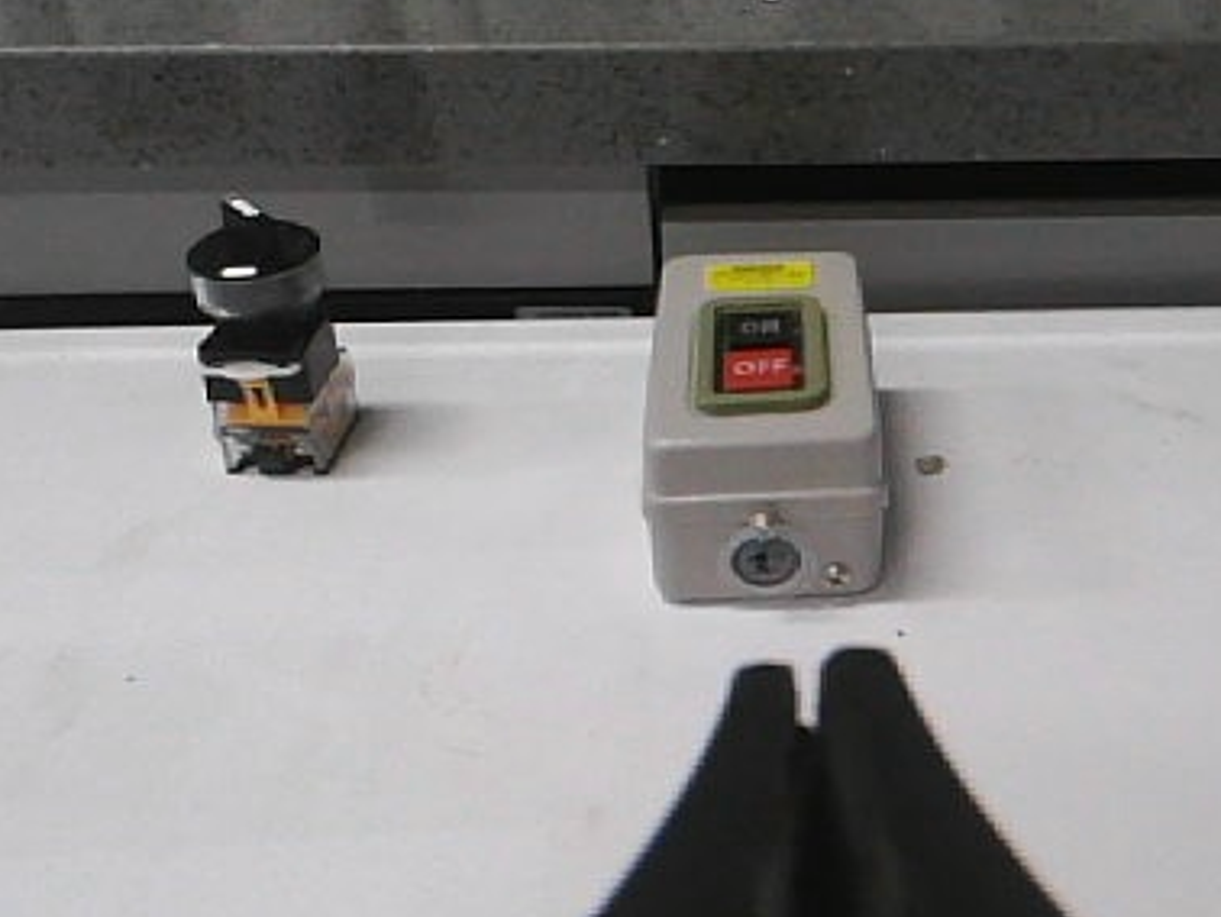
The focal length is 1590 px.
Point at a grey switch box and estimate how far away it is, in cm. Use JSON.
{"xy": [763, 431], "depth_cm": 37.5}
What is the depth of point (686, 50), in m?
0.476
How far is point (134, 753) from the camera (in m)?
0.354
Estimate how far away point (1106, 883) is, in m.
0.318
